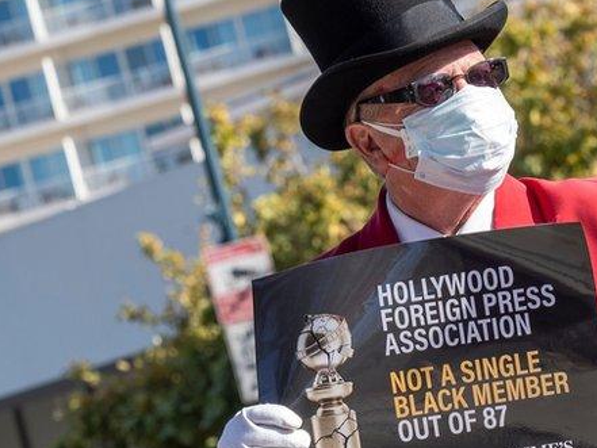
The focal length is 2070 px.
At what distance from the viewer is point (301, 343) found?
11.3 ft

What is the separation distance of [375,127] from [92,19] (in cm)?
6978

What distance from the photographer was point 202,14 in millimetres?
73458

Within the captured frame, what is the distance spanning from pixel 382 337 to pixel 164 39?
7086cm

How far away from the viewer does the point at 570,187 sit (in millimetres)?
3732

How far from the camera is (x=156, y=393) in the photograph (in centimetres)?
2214

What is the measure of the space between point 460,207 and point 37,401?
33.3 m

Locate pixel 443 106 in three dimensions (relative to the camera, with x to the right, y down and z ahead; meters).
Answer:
(0.25, -0.21, 3.65)

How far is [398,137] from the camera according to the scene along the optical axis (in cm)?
374

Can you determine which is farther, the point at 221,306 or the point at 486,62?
the point at 221,306

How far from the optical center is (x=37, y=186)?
72.9m

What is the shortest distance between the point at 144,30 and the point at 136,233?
46.7 metres

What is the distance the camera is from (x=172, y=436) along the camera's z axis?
21.6 m

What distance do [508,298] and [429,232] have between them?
0.37 m

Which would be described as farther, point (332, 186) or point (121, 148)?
point (121, 148)

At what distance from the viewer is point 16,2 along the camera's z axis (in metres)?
73.1

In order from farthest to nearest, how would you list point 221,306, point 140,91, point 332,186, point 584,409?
point 140,91
point 332,186
point 221,306
point 584,409

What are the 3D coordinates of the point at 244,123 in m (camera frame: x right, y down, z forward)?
(-0.63, -1.17, 24.24)

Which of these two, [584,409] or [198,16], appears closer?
[584,409]

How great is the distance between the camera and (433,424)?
11.2 ft

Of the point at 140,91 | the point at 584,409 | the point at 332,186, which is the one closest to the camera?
the point at 584,409

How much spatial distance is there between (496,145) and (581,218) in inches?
8.7

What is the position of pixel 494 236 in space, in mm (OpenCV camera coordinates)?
(324, 20, 3429)
